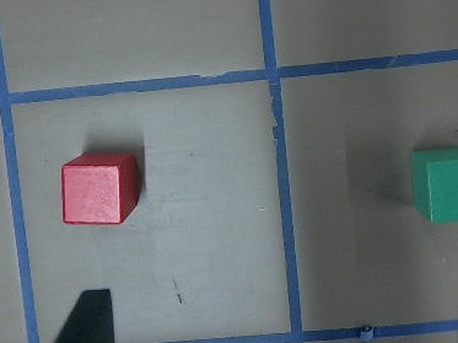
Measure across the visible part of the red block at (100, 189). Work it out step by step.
Physical size ≈ 6.5 cm
Opposite edges: (63, 189), (138, 189)
Apparent size = 138 - 63 = 75 px
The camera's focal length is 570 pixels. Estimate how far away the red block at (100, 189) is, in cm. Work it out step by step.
Distance from the camera = focal length · physical size / apparent size = 570 · 6.5 / 75 = 49.4 cm
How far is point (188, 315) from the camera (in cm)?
51.2
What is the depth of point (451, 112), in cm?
49.0
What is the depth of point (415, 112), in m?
0.491
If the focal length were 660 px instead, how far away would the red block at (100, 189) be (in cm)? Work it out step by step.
Distance from the camera = focal length · physical size / apparent size = 660 · 6.5 / 75 = 57.2 cm
